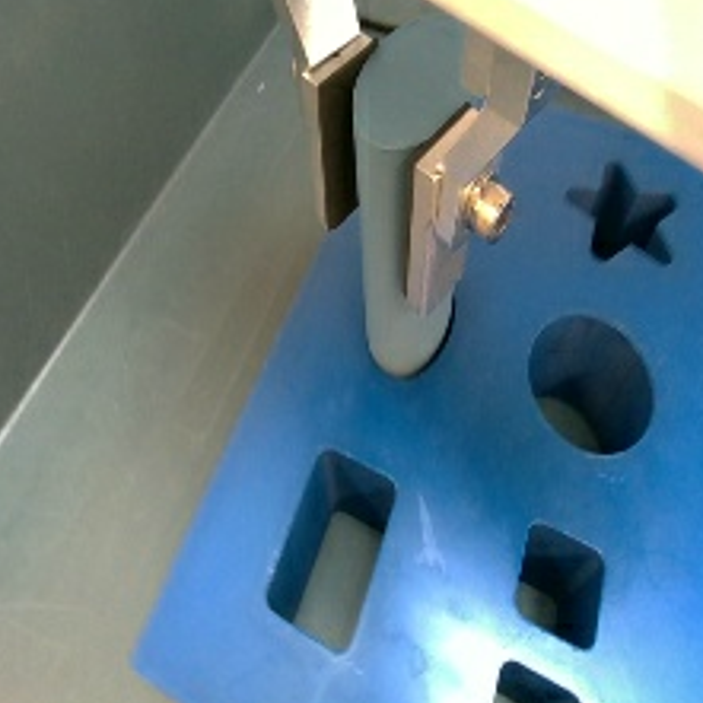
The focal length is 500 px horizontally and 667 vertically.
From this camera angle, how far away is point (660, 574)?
14.5 cm

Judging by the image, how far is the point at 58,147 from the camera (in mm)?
238

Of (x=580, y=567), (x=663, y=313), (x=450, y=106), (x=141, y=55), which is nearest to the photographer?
(x=450, y=106)

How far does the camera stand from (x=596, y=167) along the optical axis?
0.21m

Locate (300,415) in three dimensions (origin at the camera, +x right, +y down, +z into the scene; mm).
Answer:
(-18, 17, 173)

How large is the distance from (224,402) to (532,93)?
0.584ft

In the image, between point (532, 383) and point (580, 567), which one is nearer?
point (580, 567)

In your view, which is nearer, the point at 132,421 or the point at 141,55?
the point at 132,421

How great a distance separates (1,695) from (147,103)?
219 millimetres

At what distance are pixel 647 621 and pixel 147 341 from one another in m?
0.23

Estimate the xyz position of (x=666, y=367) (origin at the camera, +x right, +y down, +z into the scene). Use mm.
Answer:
(111, 4, 172)

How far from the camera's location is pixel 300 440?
0.17 meters

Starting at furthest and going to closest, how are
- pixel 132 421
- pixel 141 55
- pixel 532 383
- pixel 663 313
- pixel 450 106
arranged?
pixel 141 55, pixel 132 421, pixel 532 383, pixel 663 313, pixel 450 106

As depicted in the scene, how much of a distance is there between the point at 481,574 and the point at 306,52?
0.12m

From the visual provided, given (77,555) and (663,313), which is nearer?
(663,313)

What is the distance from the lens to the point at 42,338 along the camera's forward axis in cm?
24.5

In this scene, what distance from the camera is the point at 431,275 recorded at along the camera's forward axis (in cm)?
13.1

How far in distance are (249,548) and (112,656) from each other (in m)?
0.08

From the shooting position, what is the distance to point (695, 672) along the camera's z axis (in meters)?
0.13

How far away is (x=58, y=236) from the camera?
244 millimetres

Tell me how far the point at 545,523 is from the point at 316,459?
0.07 meters

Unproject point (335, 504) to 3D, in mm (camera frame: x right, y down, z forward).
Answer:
(-6, 46, 202)

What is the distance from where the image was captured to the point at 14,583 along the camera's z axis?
0.670 feet
